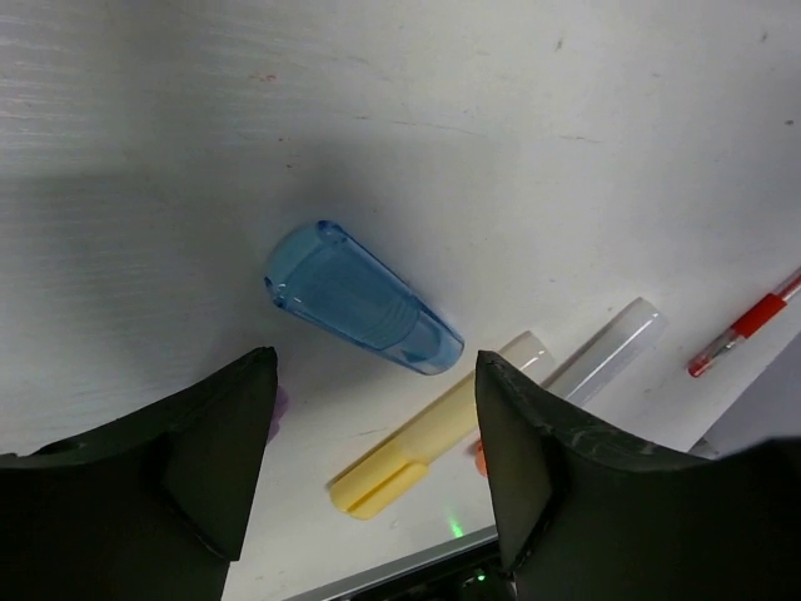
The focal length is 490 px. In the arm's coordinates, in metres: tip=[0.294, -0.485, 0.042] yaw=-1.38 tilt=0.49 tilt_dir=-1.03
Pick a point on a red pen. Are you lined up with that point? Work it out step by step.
Red pen: at (760, 313)
Going straight down, the gripper lands at: (363, 344)
Gap right in the picture ≈ 0.252 m
Gap up in the picture ≈ -0.085 m (measured parallel to the ground, though from here the point appears above the landing spot)
Picture right, in the arm's axes = (cos(yaw), sin(yaw)) = (cos(-1.38), sin(-1.38)) = (0.190, -0.982)
Picture up, in the arm's axes = (-sin(yaw), cos(yaw)) = (0.982, 0.190)
Move = gap right × picture right + gap up × picture up = 0.252 × (0.190, -0.982) + (-0.085) × (0.982, 0.190) = (-0.036, -0.264) m
New position = tip + move = (0.294, -0.485) + (-0.036, -0.264) = (0.258, -0.749) m
Length of the move = √((-0.036)² + (-0.264)²) = 0.266 m
Lined up (within 0.02 m)? 0.266 ≥ 0.02, so no
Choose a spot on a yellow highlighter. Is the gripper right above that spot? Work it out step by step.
Yellow highlighter: at (396, 463)
Going straight down, the gripper lands at: (363, 344)
Gap right in the picture ≈ 0.013 m
Gap up in the picture ≈ -0.083 m
Picture right, in the arm's axes = (cos(yaw), sin(yaw)) = (cos(-1.38), sin(-1.38)) = (0.190, -0.982)
Picture up, in the arm's axes = (-sin(yaw), cos(yaw)) = (0.982, 0.190)
Move = gap right × picture right + gap up × picture up = 0.013 × (0.190, -0.982) + (-0.083) × (0.982, 0.190) = (-0.079, -0.029) m
New position = tip + move = (0.294, -0.485) + (-0.079, -0.029) = (0.215, -0.514) m
Length of the move = √((-0.079)² + (-0.029)²) = 0.084 m
Lined up (within 0.02 m)? 0.084 ≥ 0.02, so no
